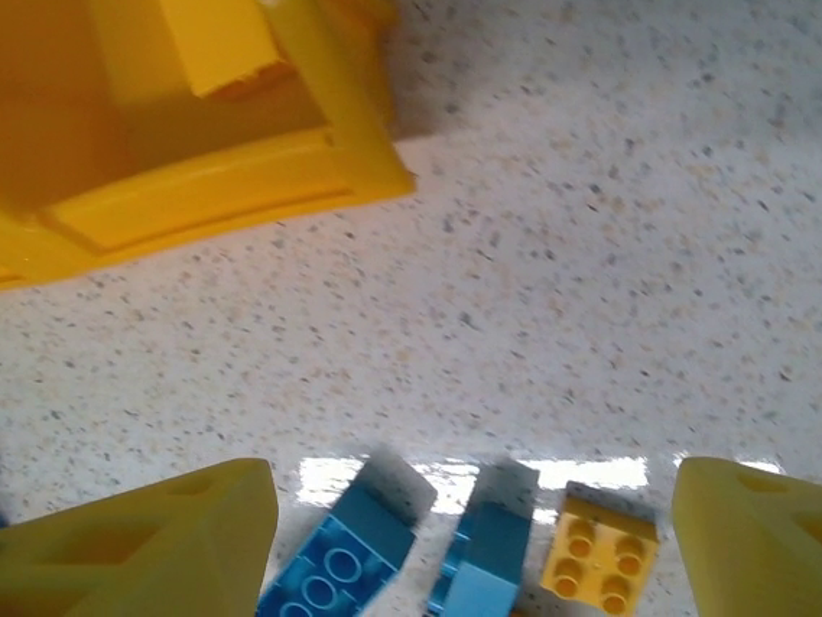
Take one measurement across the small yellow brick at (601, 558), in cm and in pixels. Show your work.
Actual size ≈ 3.1 cm
Edges: (553, 542), (648, 574)
Size in the image = √((648 - 553)² + (574 - 542)²) = 100 px
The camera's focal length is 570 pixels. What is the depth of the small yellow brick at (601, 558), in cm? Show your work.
Distance = focal length · actual size / size in the image = 570 · 3.1 / 100 = 17.7 cm
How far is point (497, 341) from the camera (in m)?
0.188
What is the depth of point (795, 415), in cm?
17.1
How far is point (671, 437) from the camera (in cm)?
18.1
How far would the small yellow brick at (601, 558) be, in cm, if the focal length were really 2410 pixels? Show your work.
Distance = focal length · actual size / size in the image = 2410 · 3.1 / 100 = 74.7 cm
